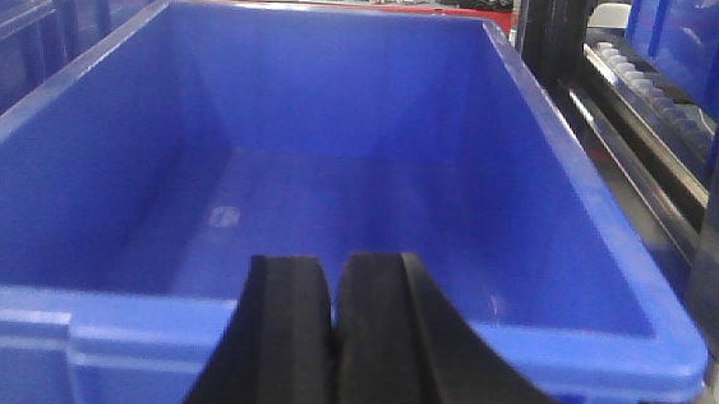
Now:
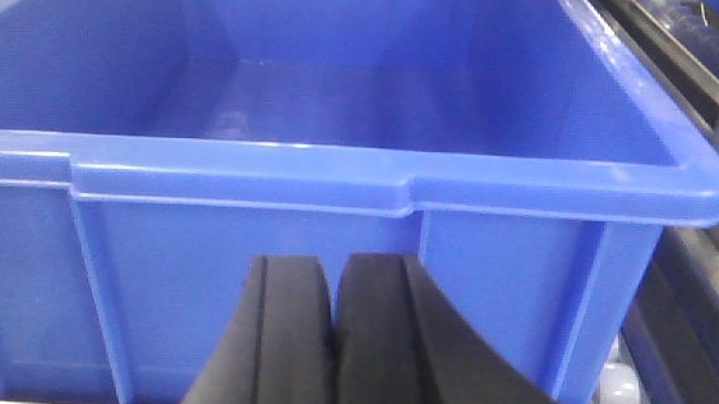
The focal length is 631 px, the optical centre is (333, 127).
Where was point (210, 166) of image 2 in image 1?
[204, 332]
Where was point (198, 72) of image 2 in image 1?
[193, 163]
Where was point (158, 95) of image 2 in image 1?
[153, 189]
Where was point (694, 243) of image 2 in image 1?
hidden
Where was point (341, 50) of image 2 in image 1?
[334, 142]
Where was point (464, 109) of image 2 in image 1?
[453, 207]
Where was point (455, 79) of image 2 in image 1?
[444, 174]
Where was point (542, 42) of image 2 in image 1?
[526, 163]
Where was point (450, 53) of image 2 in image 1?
[439, 147]
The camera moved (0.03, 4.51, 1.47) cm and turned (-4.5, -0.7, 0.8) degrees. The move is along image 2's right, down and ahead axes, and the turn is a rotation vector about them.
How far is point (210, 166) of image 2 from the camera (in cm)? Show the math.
Same point in image 1: (204, 332)
Lens distortion: small
Without the rotation = (204, 332) rotated by (4.5, 0.7, -0.8) degrees = (217, 280)
Disparity in y = 280 - 166 = 114 px
Pixels from centre = 280 - 127 = 153 px
Depth = (focal length * move down - pixels from centre * move ahead) / disparity = (631 * 4.51 - 153 * 1.47) / 114 = (2845.81 - 224.91) / 114 = 2620.9 / 114 = 23.0 cm
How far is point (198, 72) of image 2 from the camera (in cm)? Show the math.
Same point in image 1: (193, 163)
Lens distortion: small
Without the rotation = (193, 163) rotated by (4.5, 0.7, -0.8) degrees = (201, 115)
Disparity in y = 115 - 72 = 43 px
Pixels from centre = 115 - 127 = -12 px
Depth = (focal length * move down - pixels from centre * move ahead) / disparity = (631 * 4.51 - (-12) * 1.47) / 43 = (2845.81 - (-17.64)) / 43 = 2863.45 / 43 = 66.6 cm
